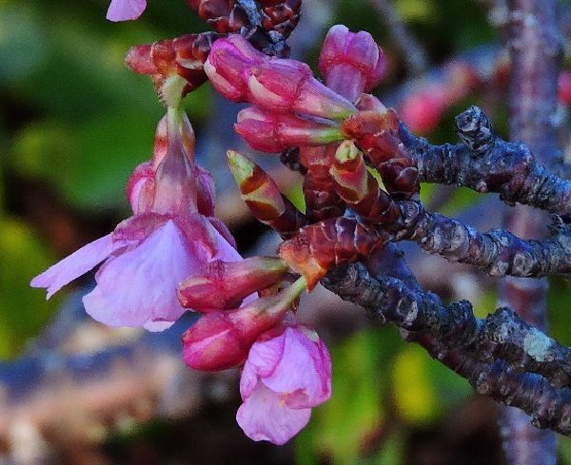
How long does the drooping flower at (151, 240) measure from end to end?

Roughly 2.8 cm.

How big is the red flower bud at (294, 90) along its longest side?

Roughly 1.4 cm.

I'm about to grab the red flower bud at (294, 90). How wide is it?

Roughly 0.6 cm.

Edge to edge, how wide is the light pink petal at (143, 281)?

Roughly 1.1 cm.

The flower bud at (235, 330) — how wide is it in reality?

Roughly 0.6 cm.

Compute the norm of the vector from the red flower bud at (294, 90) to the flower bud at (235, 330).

Roughly 3.0 cm.

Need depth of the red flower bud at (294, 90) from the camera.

Roughly 17.3 cm.

